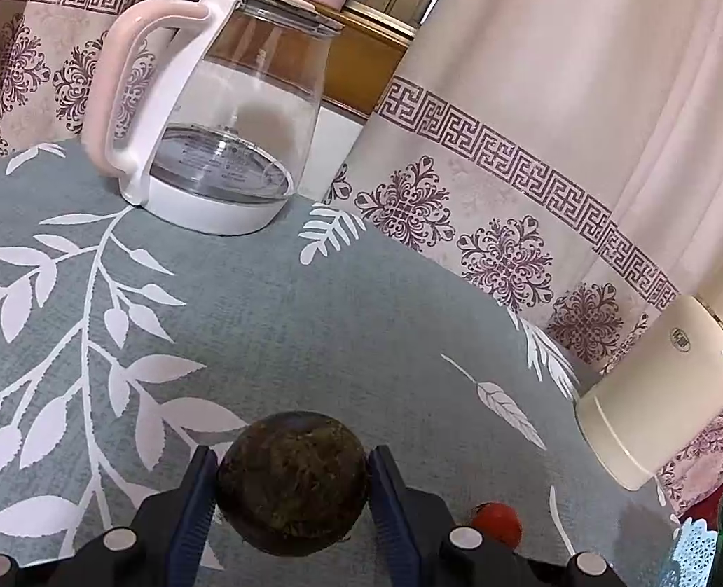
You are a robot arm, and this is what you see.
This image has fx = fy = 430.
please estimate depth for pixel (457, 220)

53.4 centimetres.

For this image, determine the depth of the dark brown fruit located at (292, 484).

10.0 centimetres.

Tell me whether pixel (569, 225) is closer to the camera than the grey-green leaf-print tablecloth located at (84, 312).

No.

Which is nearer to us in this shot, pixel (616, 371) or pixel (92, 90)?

Pixel (92, 90).

